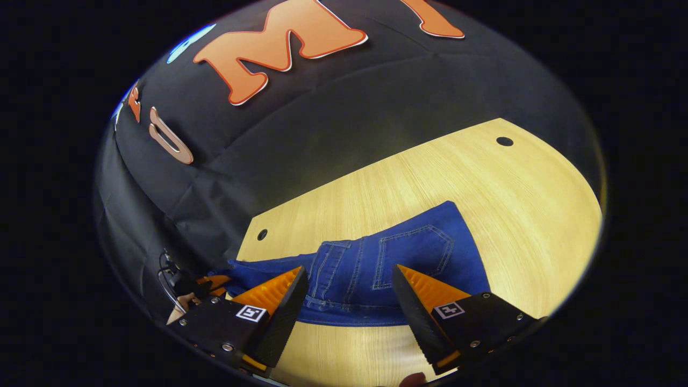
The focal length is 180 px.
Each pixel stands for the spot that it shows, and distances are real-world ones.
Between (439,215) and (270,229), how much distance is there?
1.714 feet

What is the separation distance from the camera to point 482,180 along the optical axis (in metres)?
0.28

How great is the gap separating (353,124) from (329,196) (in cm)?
23.9

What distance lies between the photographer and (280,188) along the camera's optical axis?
556 mm

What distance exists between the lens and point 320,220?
45.6cm

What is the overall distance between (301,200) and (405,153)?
0.37 meters

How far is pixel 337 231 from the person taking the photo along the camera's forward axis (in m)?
0.40

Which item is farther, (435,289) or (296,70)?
(296,70)

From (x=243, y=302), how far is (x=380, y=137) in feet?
1.52

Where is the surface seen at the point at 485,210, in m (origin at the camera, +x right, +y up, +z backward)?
(0.258, -0.028, -0.240)

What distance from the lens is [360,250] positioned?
285 millimetres

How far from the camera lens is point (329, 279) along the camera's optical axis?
0.839ft

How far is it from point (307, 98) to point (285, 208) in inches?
16.46

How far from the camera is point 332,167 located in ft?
1.64

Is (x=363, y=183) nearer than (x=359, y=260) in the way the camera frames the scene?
No

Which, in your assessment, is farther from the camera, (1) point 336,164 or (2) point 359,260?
(1) point 336,164

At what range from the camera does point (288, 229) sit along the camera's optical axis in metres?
0.50

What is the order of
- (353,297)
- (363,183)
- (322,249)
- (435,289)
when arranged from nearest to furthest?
(435,289), (353,297), (322,249), (363,183)

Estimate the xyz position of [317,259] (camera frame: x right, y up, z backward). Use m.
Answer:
(-0.052, -0.131, -0.301)

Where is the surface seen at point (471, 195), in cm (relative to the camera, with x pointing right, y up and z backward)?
(25.2, 0.5, -27.7)

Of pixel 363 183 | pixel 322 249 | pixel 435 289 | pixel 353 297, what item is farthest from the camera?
pixel 363 183

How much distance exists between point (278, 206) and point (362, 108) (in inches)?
19.08

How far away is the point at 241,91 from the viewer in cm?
28.0
